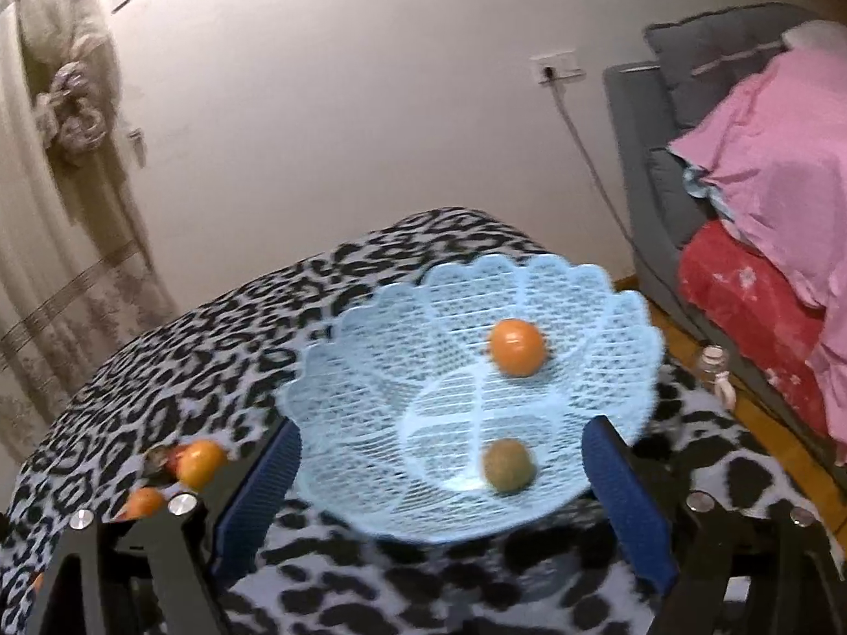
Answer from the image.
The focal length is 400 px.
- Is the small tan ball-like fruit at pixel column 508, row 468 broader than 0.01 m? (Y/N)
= Y
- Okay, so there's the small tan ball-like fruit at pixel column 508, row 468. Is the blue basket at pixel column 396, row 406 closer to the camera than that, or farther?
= farther
